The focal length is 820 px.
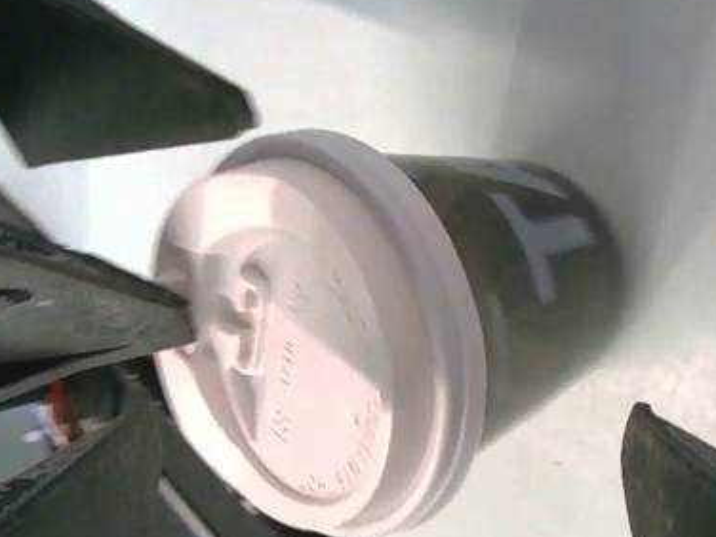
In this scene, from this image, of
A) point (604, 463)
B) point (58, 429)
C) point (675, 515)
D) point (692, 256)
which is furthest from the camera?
point (58, 429)

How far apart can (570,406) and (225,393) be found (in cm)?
11.0

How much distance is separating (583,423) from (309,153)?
0.13 meters

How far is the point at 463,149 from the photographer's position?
260 mm

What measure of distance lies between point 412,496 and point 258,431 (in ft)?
0.14

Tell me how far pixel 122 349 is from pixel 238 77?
0.19 meters

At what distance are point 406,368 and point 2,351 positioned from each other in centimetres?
9.7

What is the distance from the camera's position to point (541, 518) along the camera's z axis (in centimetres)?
25.9

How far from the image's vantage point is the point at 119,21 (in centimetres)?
23.7

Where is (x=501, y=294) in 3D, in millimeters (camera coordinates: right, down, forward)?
(30, 6, 171)

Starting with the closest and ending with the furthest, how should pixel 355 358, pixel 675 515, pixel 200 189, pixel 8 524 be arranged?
pixel 8 524, pixel 675 515, pixel 355 358, pixel 200 189

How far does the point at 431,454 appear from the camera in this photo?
0.15 metres

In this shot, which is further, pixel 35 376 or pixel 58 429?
pixel 58 429

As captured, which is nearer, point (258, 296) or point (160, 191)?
point (258, 296)

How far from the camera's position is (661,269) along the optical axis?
0.21m

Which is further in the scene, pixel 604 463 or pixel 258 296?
pixel 604 463

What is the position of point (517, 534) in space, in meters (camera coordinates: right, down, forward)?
(0.054, 0.090, 0.269)

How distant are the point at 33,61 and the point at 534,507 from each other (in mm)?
203

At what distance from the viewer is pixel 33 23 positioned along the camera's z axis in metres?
0.23

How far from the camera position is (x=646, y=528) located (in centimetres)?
13.0

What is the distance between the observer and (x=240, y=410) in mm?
188

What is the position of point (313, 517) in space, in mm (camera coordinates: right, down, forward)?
(-10, 54, 176)

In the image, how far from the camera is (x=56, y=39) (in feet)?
0.78
